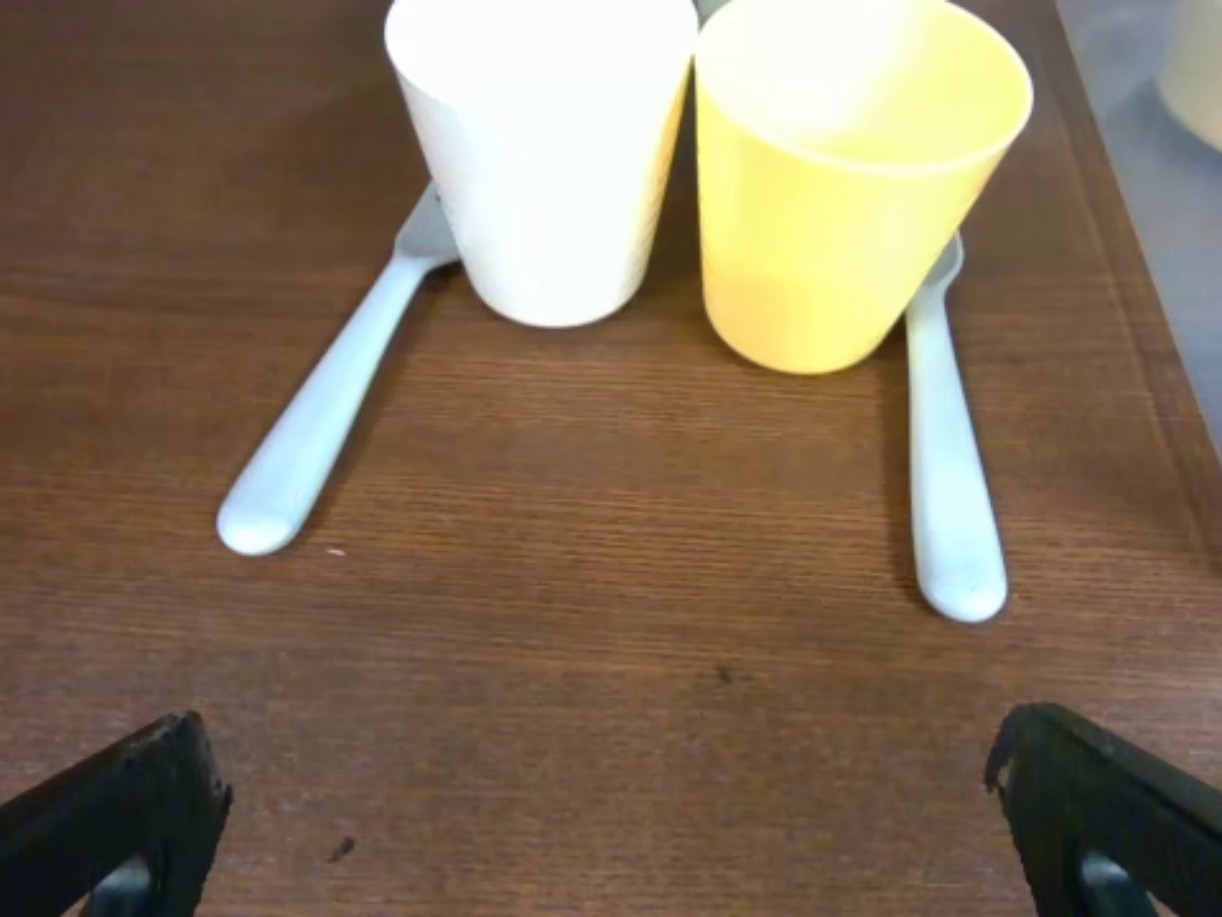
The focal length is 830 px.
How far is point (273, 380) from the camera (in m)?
0.246
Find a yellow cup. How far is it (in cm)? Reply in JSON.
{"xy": [864, 92], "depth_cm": 22.3}
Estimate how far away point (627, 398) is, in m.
0.243
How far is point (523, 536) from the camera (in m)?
0.218
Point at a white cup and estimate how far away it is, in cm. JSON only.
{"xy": [530, 75], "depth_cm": 21.9}
